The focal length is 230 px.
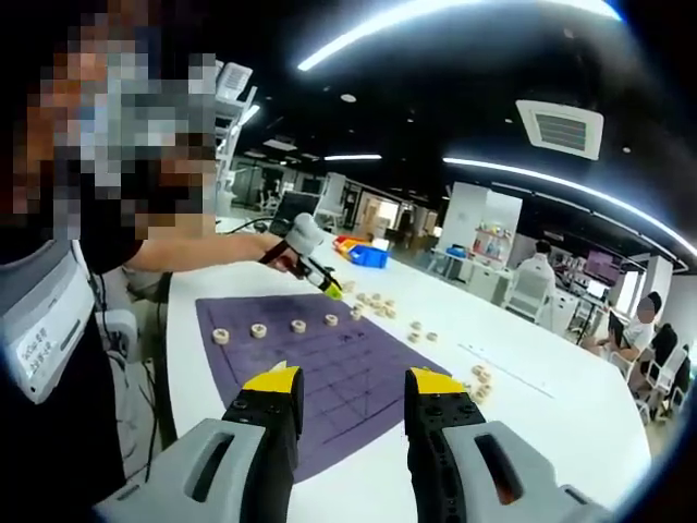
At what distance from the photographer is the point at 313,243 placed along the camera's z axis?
1.538 feet

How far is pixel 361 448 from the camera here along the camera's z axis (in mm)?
196

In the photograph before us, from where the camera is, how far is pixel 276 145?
15.737ft

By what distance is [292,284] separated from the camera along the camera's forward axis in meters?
0.621

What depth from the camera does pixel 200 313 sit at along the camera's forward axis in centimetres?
35.2

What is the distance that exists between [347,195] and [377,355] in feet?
17.274

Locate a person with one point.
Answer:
(65, 306)

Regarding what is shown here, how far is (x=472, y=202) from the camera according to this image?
478.5cm

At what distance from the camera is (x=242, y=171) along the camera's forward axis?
4812mm

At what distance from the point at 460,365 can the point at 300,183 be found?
18.117 feet

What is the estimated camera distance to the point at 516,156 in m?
2.560

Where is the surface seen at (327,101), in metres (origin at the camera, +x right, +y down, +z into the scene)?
(-0.424, -2.496, 2.902)

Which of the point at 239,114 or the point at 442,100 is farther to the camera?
the point at 442,100

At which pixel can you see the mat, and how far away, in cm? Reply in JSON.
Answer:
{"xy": [317, 361], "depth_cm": 34.0}

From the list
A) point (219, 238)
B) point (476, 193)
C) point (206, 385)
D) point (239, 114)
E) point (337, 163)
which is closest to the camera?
point (206, 385)

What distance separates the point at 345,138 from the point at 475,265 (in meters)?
3.557

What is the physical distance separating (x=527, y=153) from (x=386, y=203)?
352.0 centimetres

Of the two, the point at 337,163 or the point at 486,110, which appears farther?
the point at 337,163

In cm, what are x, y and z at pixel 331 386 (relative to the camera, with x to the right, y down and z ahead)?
(-3.3, 17.5, 29.1)
